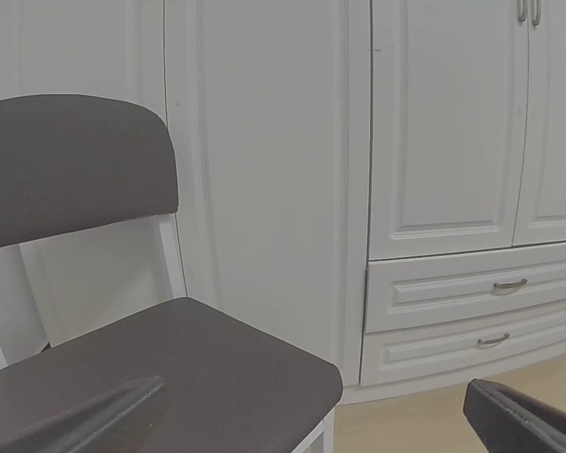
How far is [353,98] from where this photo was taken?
0.609 m

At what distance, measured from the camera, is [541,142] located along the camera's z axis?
2.135ft

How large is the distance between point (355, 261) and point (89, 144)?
555 mm

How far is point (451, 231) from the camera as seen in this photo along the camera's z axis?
0.703m

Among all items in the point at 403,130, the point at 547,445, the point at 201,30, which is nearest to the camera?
the point at 547,445

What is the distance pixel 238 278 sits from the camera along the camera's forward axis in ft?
2.310

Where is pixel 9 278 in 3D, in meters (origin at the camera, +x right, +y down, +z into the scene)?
(-0.822, 0.157, 0.830)

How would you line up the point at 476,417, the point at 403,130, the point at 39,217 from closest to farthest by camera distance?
the point at 476,417 < the point at 39,217 < the point at 403,130

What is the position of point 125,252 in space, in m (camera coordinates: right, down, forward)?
(-0.333, 0.056, 0.665)

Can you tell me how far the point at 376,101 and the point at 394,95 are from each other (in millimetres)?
42

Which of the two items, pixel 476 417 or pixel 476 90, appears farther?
pixel 476 90

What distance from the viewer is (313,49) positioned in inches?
22.75

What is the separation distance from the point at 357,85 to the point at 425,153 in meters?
0.203

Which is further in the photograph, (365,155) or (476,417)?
(365,155)

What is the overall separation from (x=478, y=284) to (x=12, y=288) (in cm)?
130.8

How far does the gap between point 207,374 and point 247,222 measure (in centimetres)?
33.8

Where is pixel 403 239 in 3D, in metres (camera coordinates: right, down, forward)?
(0.266, 0.029, 0.700)

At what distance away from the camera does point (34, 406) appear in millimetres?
318

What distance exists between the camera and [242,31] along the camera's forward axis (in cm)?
56.1

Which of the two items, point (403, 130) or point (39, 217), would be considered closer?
point (39, 217)

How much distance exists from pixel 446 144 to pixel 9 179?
78.1 cm

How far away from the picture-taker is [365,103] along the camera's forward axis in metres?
0.612

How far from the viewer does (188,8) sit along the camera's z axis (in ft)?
1.777
